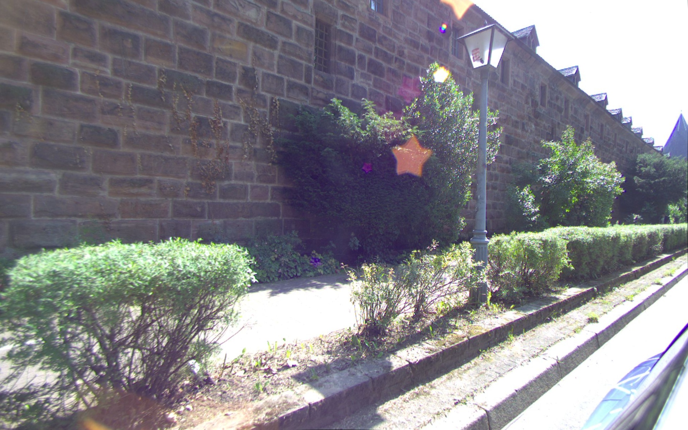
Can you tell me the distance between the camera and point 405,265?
8421 millimetres

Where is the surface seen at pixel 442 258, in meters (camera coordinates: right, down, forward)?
(2.81, 1.24, 9.69)

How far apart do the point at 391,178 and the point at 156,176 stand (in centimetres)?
504

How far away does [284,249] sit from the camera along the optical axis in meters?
6.85

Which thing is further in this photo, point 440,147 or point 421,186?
point 440,147

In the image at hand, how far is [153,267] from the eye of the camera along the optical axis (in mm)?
5449

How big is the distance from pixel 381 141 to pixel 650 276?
646 centimetres

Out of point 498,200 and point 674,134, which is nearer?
point 498,200

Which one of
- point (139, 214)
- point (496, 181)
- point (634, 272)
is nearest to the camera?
point (139, 214)

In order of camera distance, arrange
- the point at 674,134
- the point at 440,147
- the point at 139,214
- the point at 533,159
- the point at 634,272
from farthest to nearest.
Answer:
the point at 674,134 > the point at 533,159 > the point at 440,147 > the point at 634,272 > the point at 139,214

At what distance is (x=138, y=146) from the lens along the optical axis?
634 centimetres

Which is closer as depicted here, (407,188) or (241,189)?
(241,189)

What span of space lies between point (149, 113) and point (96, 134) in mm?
949

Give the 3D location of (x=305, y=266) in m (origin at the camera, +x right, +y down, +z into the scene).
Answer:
(-0.67, 1.04, 7.00)

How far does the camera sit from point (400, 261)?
8833 mm

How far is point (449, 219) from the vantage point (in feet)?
32.0

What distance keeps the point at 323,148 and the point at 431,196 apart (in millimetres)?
3338

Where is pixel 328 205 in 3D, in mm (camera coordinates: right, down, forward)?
(-250, -117, 7860)

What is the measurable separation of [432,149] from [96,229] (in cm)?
735

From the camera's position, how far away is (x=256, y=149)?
25.8 ft

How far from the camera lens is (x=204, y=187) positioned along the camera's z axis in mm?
7140

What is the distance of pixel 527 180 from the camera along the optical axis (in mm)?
15301

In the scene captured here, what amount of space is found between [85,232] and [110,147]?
1.43m
